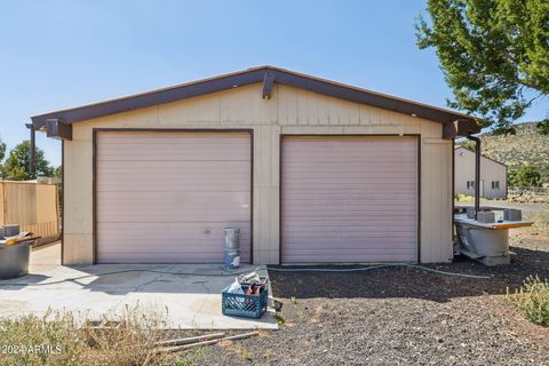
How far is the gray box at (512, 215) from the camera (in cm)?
734.0
